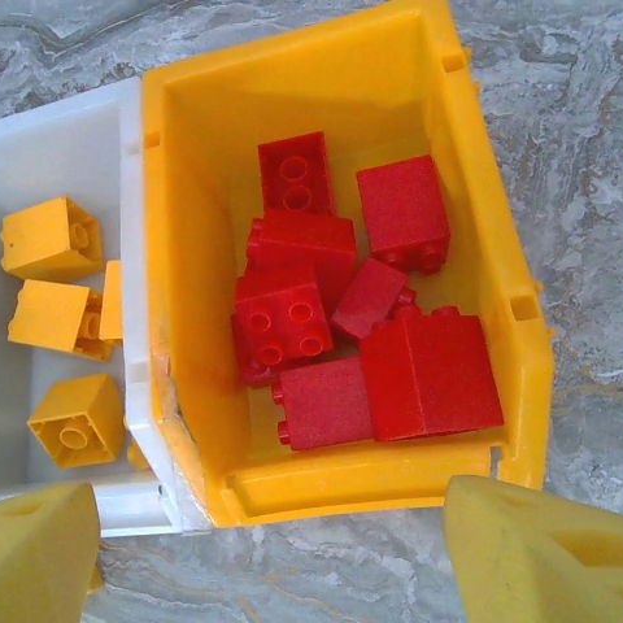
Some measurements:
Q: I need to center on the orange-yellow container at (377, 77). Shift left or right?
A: right
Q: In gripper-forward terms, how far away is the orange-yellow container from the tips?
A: approx. 15.6 cm
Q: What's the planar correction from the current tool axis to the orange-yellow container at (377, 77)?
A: right 4.5 cm and up 7.1 cm
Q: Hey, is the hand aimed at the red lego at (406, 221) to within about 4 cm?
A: no
